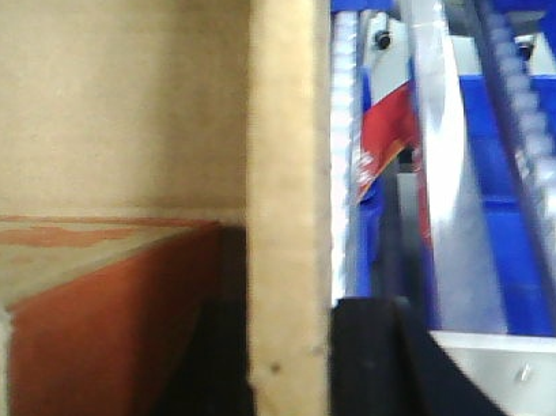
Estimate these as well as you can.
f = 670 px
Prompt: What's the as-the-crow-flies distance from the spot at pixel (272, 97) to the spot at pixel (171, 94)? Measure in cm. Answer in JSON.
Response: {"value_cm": 20.0}

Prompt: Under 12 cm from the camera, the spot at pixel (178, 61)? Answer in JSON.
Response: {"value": false}

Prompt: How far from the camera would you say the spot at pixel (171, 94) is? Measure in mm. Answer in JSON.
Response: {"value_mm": 272}

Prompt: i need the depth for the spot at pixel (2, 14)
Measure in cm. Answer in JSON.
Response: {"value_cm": 27.1}

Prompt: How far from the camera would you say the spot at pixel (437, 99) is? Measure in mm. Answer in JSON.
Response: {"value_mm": 588}

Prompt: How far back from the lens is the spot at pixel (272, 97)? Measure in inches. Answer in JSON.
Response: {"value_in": 3.1}

